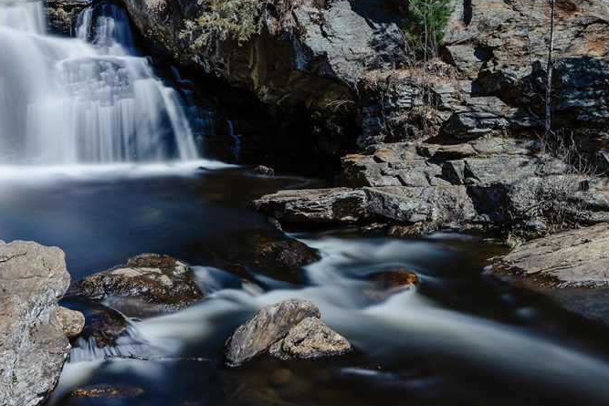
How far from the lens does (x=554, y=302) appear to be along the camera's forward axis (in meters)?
6.66

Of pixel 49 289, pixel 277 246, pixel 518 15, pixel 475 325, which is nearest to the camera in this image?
pixel 49 289

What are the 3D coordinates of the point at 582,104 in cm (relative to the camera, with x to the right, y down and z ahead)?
(484, -172, 915)

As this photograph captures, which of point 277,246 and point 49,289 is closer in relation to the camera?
point 49,289

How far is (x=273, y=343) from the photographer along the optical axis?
18.9ft

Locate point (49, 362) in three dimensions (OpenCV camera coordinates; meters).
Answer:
(-2.08, 1.32, 5.07)

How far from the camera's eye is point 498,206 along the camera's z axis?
8.83 meters

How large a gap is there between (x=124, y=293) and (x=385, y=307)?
3.07 metres

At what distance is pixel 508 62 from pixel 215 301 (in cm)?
681

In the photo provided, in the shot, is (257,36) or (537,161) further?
(257,36)

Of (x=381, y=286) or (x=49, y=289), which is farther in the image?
(x=381, y=286)

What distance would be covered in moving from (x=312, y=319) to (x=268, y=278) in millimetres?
1983

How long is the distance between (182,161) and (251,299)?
24.2 feet

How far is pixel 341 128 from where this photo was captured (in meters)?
12.2

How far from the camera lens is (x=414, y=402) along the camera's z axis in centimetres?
504

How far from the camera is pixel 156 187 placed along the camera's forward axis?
11984 millimetres

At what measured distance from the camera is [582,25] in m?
10.1

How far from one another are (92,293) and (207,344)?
1.57 metres

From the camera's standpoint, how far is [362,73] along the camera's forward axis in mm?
11116

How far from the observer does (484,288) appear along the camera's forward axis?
23.7ft

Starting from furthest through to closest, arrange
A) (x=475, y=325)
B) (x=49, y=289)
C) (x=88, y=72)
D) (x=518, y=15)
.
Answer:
(x=88, y=72) → (x=518, y=15) → (x=475, y=325) → (x=49, y=289)

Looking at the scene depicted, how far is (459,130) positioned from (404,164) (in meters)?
1.22

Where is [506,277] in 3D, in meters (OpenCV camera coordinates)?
(2.77, 1.00, 7.39)
